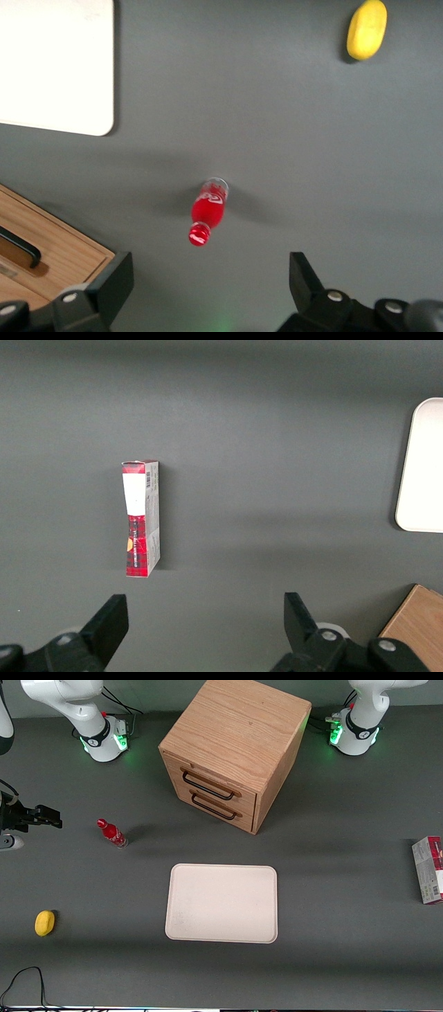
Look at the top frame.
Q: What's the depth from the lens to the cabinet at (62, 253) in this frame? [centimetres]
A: 52.6
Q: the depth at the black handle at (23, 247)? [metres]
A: 0.456
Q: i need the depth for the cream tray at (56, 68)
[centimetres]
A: 50.2
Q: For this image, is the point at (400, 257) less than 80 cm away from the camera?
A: yes
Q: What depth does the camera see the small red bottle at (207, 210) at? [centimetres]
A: 41.6
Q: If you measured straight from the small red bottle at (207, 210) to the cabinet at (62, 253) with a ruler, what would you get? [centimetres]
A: 33.3
